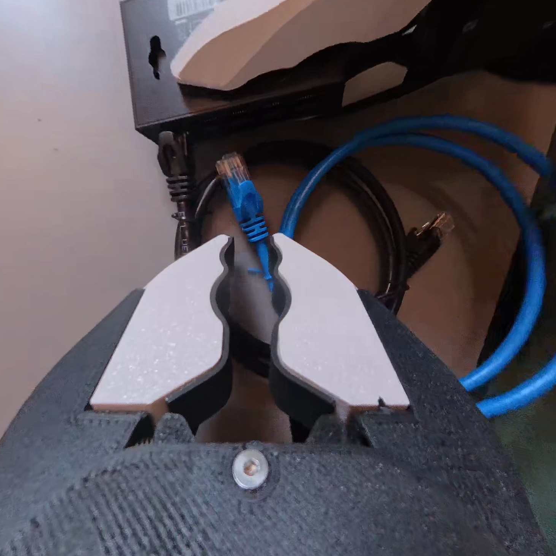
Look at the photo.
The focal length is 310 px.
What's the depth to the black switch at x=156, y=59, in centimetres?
Depth: 11.5 centimetres.

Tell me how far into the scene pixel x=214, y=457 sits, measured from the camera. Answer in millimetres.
Maybe 53 millimetres.

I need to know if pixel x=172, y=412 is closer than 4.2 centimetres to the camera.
Nope

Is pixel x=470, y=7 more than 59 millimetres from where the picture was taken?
Yep

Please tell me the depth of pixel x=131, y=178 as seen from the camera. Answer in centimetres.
I'd say 13.6 centimetres.

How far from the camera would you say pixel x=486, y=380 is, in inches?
Estimated at 6.1 inches.

